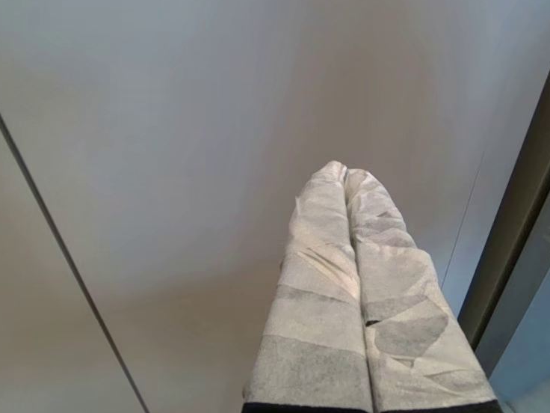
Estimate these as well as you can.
For the log: distance between point (215, 17) and the beige cabinet door located at (196, 84)?
=> Looks like 5.0 centimeters.
How far does the beige cabinet door located at (196, 84) lie from the point of view of this shot?
=> The depth is 36.0 centimeters.
Point (149, 181) is how far from point (401, 182)?
=> Just about 28.0 centimeters.
Tell me the distance between the camera and point (15, 362).
=> I'd say 46.0 centimeters.
what depth is point (169, 383) at
=> Maybe 59.4 centimeters.
Report the point-to-point distance between point (15, 362) and point (217, 132).
=> Around 28.8 centimeters, point to point.
